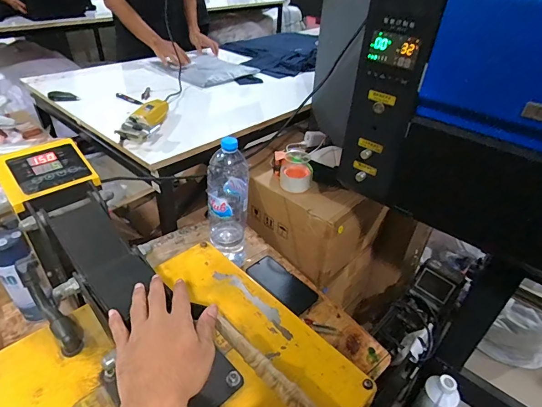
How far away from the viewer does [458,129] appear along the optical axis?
1.855ft

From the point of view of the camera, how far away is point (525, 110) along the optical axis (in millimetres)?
488

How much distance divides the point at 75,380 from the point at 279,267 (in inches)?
18.58

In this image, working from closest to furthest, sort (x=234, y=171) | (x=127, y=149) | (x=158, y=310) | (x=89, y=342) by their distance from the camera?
(x=158, y=310), (x=89, y=342), (x=234, y=171), (x=127, y=149)

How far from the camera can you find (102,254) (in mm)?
499

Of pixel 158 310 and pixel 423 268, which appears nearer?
pixel 158 310

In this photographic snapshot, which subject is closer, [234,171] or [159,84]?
[234,171]

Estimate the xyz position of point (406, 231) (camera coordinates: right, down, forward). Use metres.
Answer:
(0.439, 0.091, 1.148)

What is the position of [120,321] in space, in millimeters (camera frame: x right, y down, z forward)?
(-169, 132, 394)

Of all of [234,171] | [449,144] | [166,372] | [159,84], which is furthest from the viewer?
[159,84]

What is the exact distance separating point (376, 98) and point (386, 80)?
39 mm

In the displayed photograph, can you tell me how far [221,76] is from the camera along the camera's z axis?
128.5 centimetres

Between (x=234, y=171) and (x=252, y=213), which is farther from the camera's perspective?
(x=252, y=213)

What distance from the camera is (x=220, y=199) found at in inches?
27.89

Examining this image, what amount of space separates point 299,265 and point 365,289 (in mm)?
441

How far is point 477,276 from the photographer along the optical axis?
1.049 meters

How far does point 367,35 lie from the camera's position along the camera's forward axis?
590 mm

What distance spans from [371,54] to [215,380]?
21.64 inches

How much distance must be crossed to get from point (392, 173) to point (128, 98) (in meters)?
0.840

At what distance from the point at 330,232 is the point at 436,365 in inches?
19.58

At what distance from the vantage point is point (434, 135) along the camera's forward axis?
60.1 cm

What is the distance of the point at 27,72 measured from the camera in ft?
6.818

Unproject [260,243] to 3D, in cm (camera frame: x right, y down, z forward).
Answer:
(-2.8, 10.5, 91.5)
